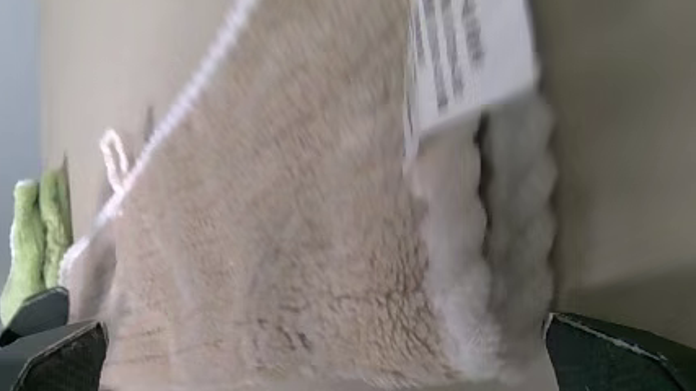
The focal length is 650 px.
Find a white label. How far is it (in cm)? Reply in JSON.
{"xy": [465, 39], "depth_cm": 9.9}
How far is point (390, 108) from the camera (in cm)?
11.6
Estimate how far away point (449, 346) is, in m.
0.11
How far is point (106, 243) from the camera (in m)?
0.36
